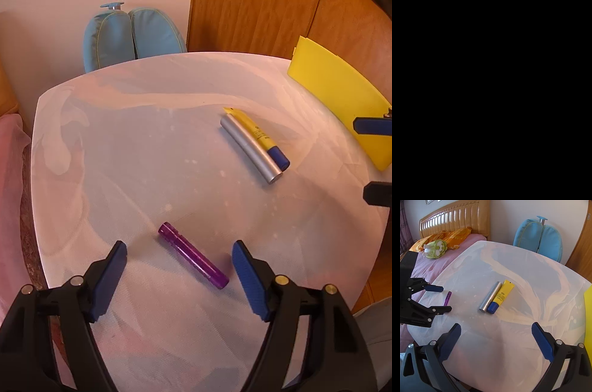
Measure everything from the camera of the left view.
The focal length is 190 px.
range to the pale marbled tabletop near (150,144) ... 17 cm
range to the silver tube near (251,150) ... 17 cm
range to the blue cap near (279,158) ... 16 cm
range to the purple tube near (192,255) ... 12 cm
